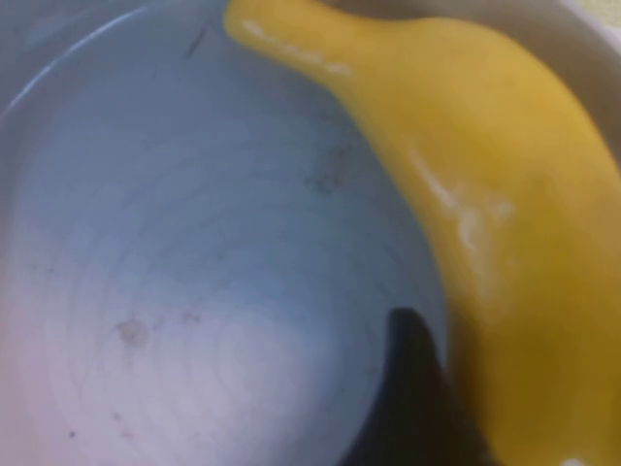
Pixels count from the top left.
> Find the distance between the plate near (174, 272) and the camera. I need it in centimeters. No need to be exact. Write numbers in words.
fifteen centimetres
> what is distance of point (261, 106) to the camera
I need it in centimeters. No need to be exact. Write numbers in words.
fourteen centimetres
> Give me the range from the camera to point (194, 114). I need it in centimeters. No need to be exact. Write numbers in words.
fourteen centimetres
